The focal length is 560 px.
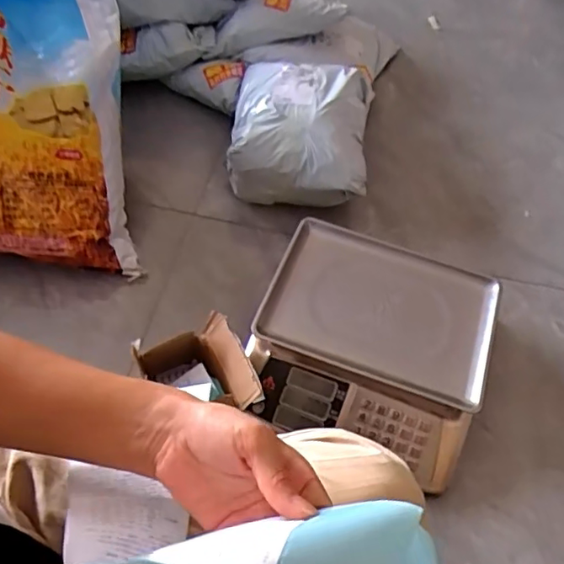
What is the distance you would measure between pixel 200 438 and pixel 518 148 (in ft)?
3.408

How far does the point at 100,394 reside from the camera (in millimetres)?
365

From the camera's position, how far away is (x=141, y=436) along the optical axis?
356 mm

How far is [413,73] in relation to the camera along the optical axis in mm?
1341

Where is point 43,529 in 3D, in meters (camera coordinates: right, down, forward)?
(-0.171, 0.177, 0.400)

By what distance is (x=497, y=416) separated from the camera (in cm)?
84.6

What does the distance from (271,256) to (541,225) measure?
523mm

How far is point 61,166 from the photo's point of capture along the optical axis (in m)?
0.886

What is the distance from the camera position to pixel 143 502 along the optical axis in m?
0.370

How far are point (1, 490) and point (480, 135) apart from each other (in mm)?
1101

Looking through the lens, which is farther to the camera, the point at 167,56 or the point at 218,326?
the point at 167,56

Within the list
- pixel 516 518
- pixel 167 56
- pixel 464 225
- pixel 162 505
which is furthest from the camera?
pixel 167 56

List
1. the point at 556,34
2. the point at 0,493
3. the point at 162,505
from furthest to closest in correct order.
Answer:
1. the point at 556,34
2. the point at 0,493
3. the point at 162,505

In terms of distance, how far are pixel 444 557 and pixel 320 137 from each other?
66.5 cm

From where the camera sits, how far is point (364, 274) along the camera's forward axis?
0.884m

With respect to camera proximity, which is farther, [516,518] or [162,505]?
[516,518]

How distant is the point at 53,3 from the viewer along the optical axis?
3.231ft

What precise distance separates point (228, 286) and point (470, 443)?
471 mm

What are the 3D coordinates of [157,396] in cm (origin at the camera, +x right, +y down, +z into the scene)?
(-8.1, 7.4, 36.5)

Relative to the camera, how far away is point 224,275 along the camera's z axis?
1007mm

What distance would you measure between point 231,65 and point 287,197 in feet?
1.133

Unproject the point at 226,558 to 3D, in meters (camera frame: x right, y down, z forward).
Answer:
(-0.027, 0.135, 0.272)

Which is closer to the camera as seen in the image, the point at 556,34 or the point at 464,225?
the point at 464,225
